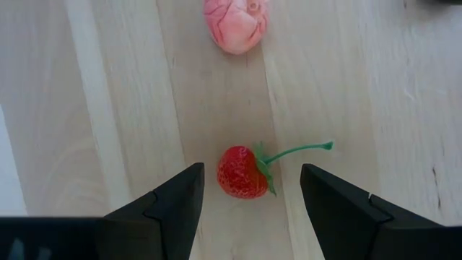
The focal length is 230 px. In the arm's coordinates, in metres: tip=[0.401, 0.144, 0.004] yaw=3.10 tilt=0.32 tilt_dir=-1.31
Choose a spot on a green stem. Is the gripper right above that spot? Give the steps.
Green stem: pixel (326, 146)
Going straight down, the gripper lands at: (254, 173)
Gap right in the picture ≈ 0.034 m
Gap up in the picture ≈ 0.011 m
Picture right, in the arm's axes = (cos(yaw), sin(yaw)) = (cos(3.10), sin(3.10)) = (-0.999, 0.042)
Picture up, in the arm's axes = (-sin(yaw), cos(yaw)) = (-0.042, -0.999)
Move = gap right × picture right + gap up × picture up = 0.034 × (-0.999, 0.042) + 0.011 × (-0.042, -0.999) = (-0.034, -0.010) m
Goal = tip + move = (0.401, 0.144) + (-0.034, -0.010) = (0.367, 0.134) m
Distance to move = √((-0.034)² + (-0.010)²) = 0.035 m
Lined up (within 0.02 m)? 0.035 ≥ 0.02, so no
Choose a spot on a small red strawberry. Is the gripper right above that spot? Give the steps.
Small red strawberry: pixel (244, 177)
Going straight down, the gripper lands at: (254, 173)
Gap right in the picture ≈ -0.005 m
Gap up in the picture ≈ -0.002 m
Picture right, in the arm's axes = (cos(yaw), sin(yaw)) = (cos(3.10), sin(3.10)) = (-0.999, 0.042)
Picture up, in the arm's axes = (-sin(yaw), cos(yaw)) = (-0.042, -0.999)
Move = gap right × picture right + gap up × picture up = -0.005 × (-0.999, 0.042) + (-0.002) × (-0.042, -0.999) = (0.005, 0.002) m
Goal = tip + move = (0.401, 0.144) + (0.005, 0.002) = (0.406, 0.146) m
Distance to move = √(0.005² + 0.002²) = 0.005 m
Lined up (within 0.02 m)? 0.005 < 0.02, so yes
